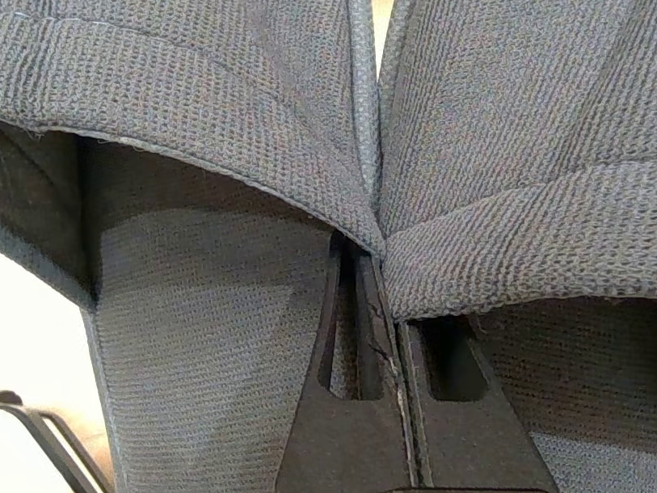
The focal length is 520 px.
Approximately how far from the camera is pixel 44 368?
62.1 cm

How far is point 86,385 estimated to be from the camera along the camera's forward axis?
24.53 inches

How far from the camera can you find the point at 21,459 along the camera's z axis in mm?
369

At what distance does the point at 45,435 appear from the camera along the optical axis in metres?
0.381

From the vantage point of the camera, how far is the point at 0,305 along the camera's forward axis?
2.086ft

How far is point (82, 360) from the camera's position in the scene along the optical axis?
63.0cm

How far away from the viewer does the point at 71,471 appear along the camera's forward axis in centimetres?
37.6

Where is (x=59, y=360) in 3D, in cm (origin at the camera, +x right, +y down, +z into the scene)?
(-32.4, 13.8, 62.5)

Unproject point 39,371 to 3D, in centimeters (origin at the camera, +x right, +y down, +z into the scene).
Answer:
(-34.6, 14.9, 62.0)

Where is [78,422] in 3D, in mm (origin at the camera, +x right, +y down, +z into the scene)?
(-293, 206, 607)

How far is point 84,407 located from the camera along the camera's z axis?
610 millimetres

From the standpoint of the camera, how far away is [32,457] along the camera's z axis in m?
0.370
